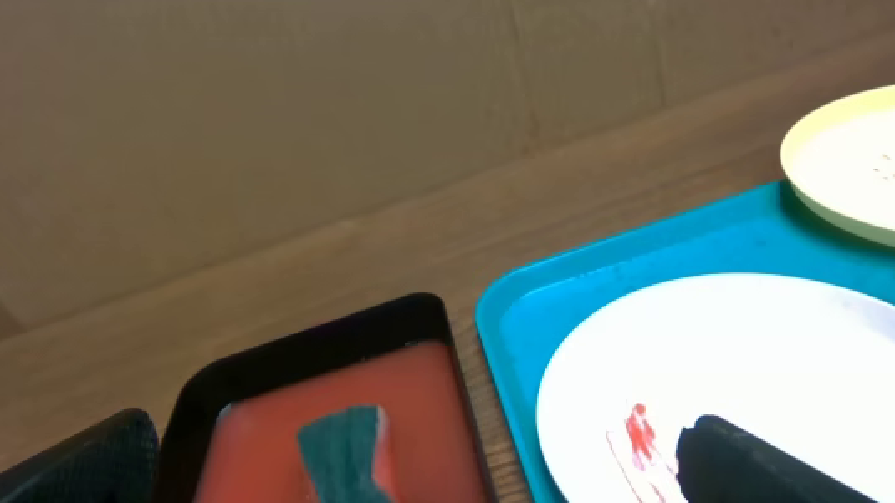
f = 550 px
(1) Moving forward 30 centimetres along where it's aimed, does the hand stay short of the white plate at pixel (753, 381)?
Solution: No
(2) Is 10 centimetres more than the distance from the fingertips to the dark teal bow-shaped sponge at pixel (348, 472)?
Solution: No
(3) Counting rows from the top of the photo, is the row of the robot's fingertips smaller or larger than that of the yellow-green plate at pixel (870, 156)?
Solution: Larger
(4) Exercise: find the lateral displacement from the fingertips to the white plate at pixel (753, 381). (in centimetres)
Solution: Right by 16.8 centimetres
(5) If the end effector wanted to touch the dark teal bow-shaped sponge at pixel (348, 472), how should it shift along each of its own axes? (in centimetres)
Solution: Left by 3.6 centimetres, down by 15.4 centimetres and forward by 12.8 centimetres
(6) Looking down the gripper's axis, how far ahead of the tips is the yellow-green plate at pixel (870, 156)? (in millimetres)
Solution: Roughly 295 millimetres
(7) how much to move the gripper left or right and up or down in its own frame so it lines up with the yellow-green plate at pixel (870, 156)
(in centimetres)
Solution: Right by 31.4 centimetres and down by 3.6 centimetres
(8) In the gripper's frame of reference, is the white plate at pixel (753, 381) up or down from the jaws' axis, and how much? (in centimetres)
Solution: Down by 10.8 centimetres
